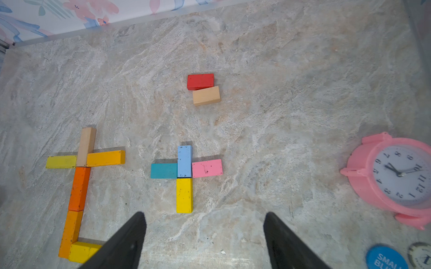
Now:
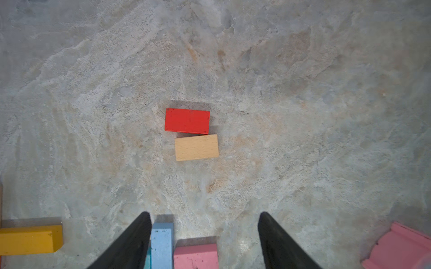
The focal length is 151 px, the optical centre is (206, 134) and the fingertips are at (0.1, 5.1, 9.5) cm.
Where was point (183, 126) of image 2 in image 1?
[197, 84]
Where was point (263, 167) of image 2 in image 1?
[252, 106]
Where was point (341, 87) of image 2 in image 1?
[303, 50]
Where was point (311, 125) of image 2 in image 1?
[284, 76]
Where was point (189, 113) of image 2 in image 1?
[201, 76]
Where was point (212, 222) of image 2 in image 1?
[218, 145]
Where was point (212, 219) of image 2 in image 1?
[218, 143]
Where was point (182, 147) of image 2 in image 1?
[197, 95]
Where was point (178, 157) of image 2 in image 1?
[194, 101]
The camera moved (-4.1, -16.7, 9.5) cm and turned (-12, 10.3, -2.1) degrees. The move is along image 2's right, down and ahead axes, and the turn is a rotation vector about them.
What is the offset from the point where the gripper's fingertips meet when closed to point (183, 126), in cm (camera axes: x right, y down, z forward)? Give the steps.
Match in image 1: (197, 84)
Lens distortion: small
With the camera's turn undone = (197, 84) rotated by (12, -10.3, 2.1) degrees = (169, 43)
Disparity in y = 43 - 126 = -83 px
Pixels from centre = 43 - 134 = -91 px
Depth = (focal length × move down - pixels from centre × move ahead) / disparity = (151 × (-16.7) - (-91) × 9.5) / (-83) = (-2521.7 - (-864.5)) / (-83) = -1657.2 / (-83) = 20.0 cm
Right of the camera ≈ -3.0 cm
Down from the camera ≈ -0.9 cm
From the fingertips = (right, down, depth) - fingertips = (-3.0, -0.9, 20.0) - (0.1, 5.1, 9.5) = (-3.1, -6.0, 10.5) cm
If I closed now, would that point be between the fingertips? no
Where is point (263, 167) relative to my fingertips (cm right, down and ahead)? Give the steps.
Match in image 1: (252, 106)
Lens distortion: small
With the camera's turn undone = (252, 106) rotated by (12, -10.3, 2.1) degrees = (227, 75)
Disparity in y = 75 - 167 = -92 px
Pixels from centre = 75 - 134 = -59 px
Depth = (focal length × move down - pixels from centre × move ahead) / disparity = (151 × (-16.7) - (-59) × 9.5) / (-92) = (-2521.7 - (-560.5)) / (-92) = -1961.2 / (-92) = 21.3 cm
Right of the camera ≈ 8.1 cm
Down from the camera ≈ 4.4 cm
From the fingertips = (right, down, depth) - fingertips = (8.1, 4.4, 21.3) - (0.1, 5.1, 9.5) = (8.0, -0.7, 11.8) cm
If I closed now, would that point be between the fingertips? no
